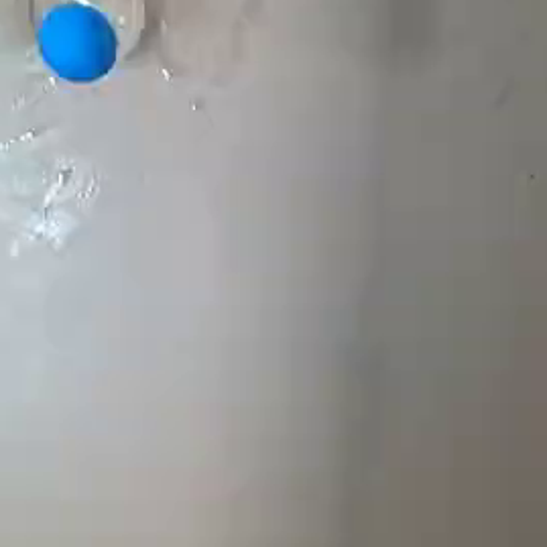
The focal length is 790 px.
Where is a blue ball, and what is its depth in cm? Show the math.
Position in the image: (78, 43)
Edge pixels: (37, 41), (116, 41)
Apparent size = 116 - 37 = 79 px
Real size ≈ 3.4 cm
Depth = focal length × real size / apparent size = 790 × 3.4 / 79 = 34.0 cm
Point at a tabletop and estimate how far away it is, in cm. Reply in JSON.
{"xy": [513, 358], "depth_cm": 56.6}
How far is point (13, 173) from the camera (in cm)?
57.6
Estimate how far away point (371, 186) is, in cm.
54.7
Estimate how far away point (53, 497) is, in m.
0.638
